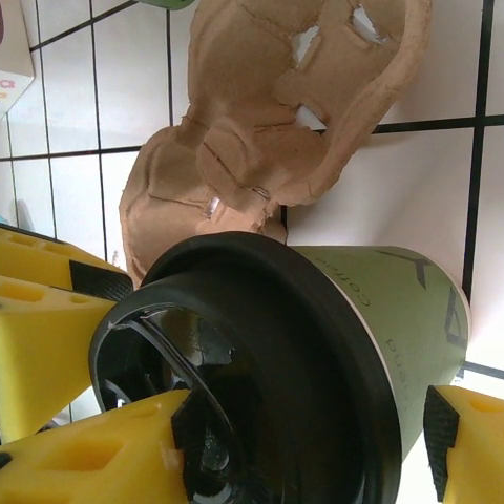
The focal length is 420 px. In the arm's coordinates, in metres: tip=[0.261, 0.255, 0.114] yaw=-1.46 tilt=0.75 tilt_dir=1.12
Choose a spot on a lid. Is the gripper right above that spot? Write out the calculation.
Lid: pixel (284, 347)
Going straight down, the gripper lands at: (313, 409)
Error right in the picture: about 0.002 m
Error up in the picture: about 0.018 m
Picture right, in the arm's axes = (cos(yaw), sin(yaw)) = (cos(-1.46), sin(-1.46)) = (0.111, -0.994)
Picture up, in the arm's axes = (-sin(yaw), cos(yaw)) = (0.994, 0.111)
Move = error right * picture right + error up * picture up = 0.002 * (0.111, -0.994) + 0.018 * (0.994, 0.111) = (0.018, 0.000) m
Target = tip + move = (0.261, 0.255) + (0.018, 0.000) = (0.279, 0.255) m
Distance to move = sqrt(0.018^2 + 0.000^2) = 0.018 m
Lined up (within 0.02 m)? 0.018 < 0.02, so yes
